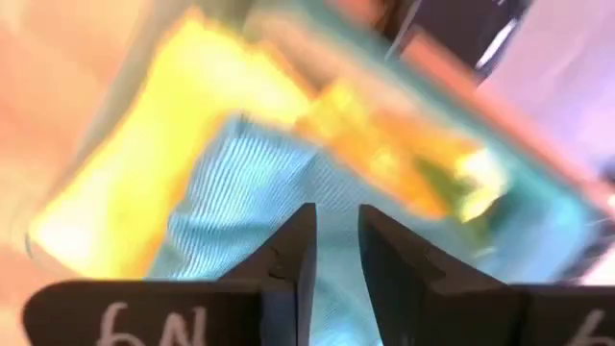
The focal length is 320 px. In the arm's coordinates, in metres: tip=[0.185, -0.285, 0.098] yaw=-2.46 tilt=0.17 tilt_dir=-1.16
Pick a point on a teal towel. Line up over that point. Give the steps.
Teal towel: at (240, 201)
Going straight down, the gripper lands at: (325, 195)
Error right in the picture ≈ -0.038 m
Error up in the picture ≈ -0.001 m
Picture right, in the arm's axes = (cos(yaw), sin(yaw)) = (cos(-2.46), sin(-2.46)) = (-0.777, -0.630)
Picture up, in the arm's axes = (-sin(yaw), cos(yaw)) = (0.630, -0.777)
Move = error right × picture right + error up × picture up = -0.038 × (-0.777, -0.630) + (-0.001) × (0.630, -0.777) = (0.029, 0.025) m
New position = tip + move = (0.185, -0.285) + (0.029, 0.025) = (0.214, -0.260) m
Length of the move = √(0.029² + 0.025²) = 0.038 m
Lined up before moving (within 0.02 m)? 0.038 ≥ 0.02, so no
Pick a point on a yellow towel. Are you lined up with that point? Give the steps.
Yellow towel: at (126, 211)
Going straight down, the gripper lands at: (325, 195)
Error right in the picture ≈ -0.090 m
Error up in the picture ≈ -0.006 m
Picture right, in the arm's axes = (cos(yaw), sin(yaw)) = (cos(-2.46), sin(-2.46)) = (-0.777, -0.630)
Picture up, in the arm's axes = (-sin(yaw), cos(yaw)) = (0.630, -0.777)
Move = error right × picture right + error up × picture up = -0.090 × (-0.777, -0.630) + (-0.006) × (0.630, -0.777) = (0.066, 0.061) m
New position = tip + move = (0.185, -0.285) + (0.066, 0.061) = (0.251, -0.224) m
Length of the move = √(0.066² + 0.061²) = 0.090 m
Lined up (within 0.02 m)? 0.090 ≥ 0.02, so no
